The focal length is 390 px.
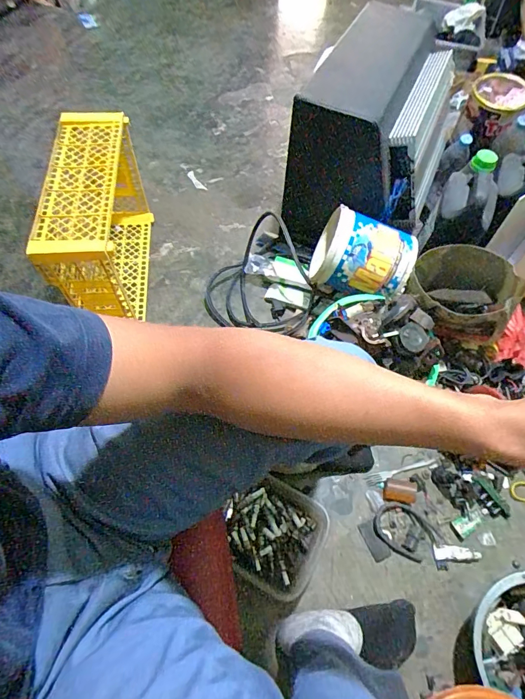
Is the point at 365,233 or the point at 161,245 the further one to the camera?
the point at 161,245

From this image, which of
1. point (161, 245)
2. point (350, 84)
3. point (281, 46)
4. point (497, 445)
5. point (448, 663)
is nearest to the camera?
point (497, 445)

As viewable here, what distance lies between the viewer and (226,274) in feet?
3.33

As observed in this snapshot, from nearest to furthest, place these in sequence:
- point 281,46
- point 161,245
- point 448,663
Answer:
point 448,663 → point 161,245 → point 281,46

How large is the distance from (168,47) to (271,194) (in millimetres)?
944

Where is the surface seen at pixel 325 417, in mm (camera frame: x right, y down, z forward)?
(49, 53, 299)

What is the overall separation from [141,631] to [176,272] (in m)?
0.82

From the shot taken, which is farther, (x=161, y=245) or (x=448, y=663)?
(x=161, y=245)

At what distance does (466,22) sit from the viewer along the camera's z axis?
1.55m

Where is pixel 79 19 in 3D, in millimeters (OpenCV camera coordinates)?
(-688, -1243, 1448)

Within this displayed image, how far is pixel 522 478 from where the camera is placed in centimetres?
82.3

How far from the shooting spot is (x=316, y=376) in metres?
0.30

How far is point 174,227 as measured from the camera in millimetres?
1139

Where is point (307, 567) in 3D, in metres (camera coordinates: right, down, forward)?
(0.081, 0.397, 0.702)

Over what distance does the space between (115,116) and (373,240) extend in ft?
2.02

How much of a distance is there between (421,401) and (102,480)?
1.198ft

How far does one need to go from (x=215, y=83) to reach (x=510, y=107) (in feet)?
3.25

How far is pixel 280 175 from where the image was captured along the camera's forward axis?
123.3cm

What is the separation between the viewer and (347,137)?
2.754 ft

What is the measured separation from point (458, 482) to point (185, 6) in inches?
72.31

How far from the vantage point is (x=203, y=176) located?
1215 millimetres

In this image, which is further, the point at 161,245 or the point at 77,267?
the point at 161,245

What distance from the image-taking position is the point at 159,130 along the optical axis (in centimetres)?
129.7
